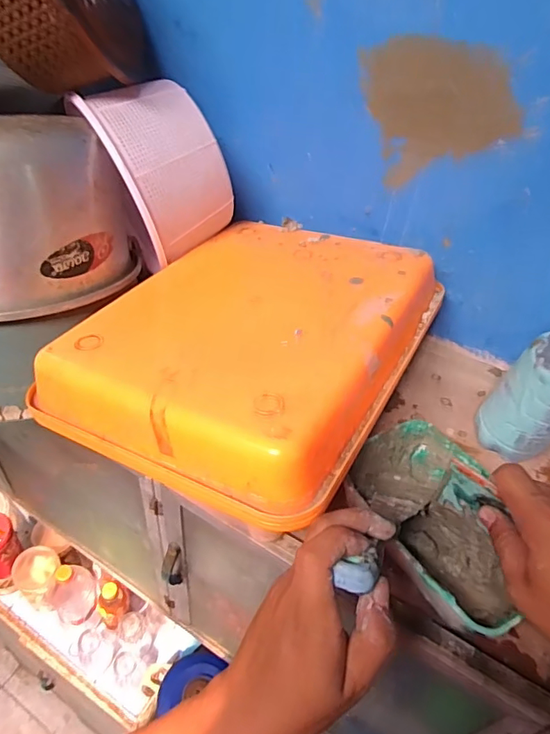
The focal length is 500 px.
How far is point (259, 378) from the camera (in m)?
0.411
